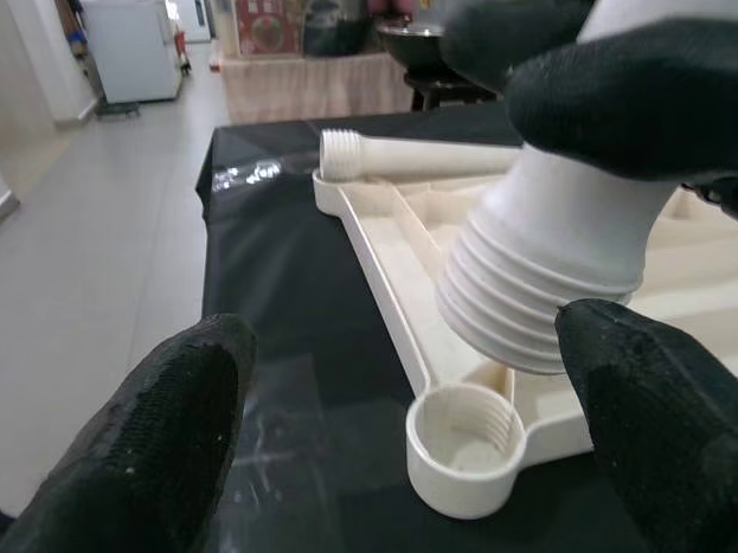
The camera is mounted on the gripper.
Prompt: Of the corner socket located at <462, 449> and the spot at <578, 278>, is the latter farther from the camera?
(A) Yes (B) No
Response: B

Prompt: Of the spot at <206, 322> and the spot at <276, 85>, is the latter farther from the camera?
(A) Yes (B) No
Response: A

Prompt: Of the spot at <366, 64> and the spot at <688, 143>, is the latter farther from the camera?
(A) Yes (B) No
Response: B

Prompt: Need depth of the spot at <120, 451> from the camera.
(A) 4.2 centimetres (B) 6.0 centimetres
Response: B

Prompt: I want to know how far the spot at <203, 528> is from the camera.
(A) 3.4 centimetres (B) 15.8 centimetres (C) 7.3 centimetres
Response: C

